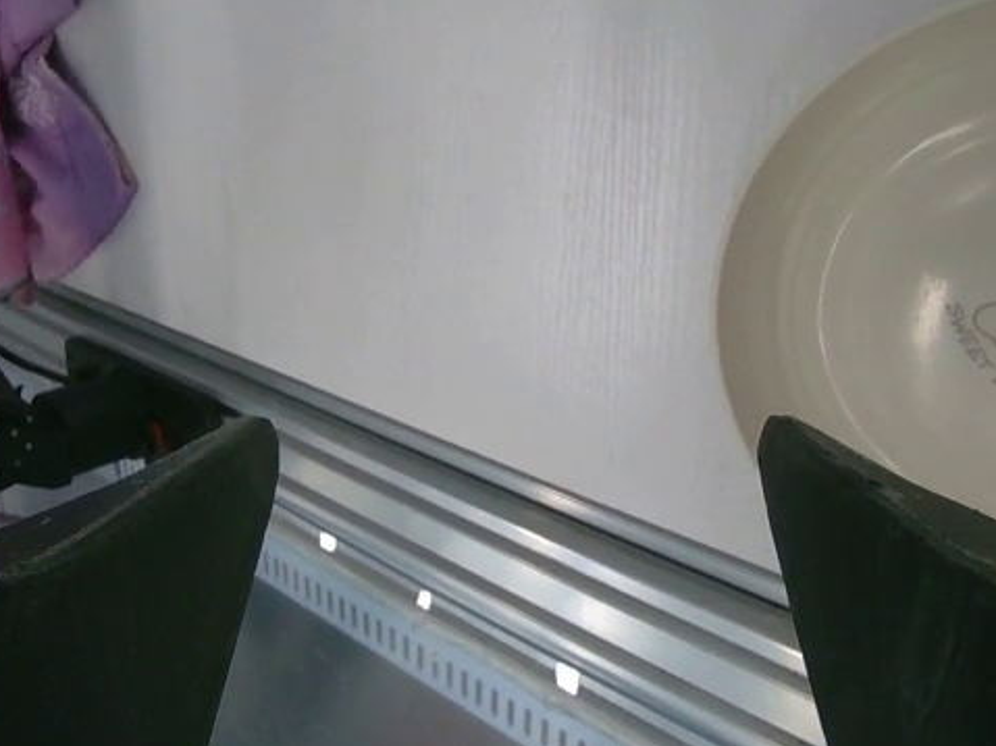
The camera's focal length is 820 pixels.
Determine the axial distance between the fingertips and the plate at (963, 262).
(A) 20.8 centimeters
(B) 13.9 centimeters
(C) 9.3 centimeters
C
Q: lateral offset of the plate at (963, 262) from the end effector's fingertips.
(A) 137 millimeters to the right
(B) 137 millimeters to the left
A
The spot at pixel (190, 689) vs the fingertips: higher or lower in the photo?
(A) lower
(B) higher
A
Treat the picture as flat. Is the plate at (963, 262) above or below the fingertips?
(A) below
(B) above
B
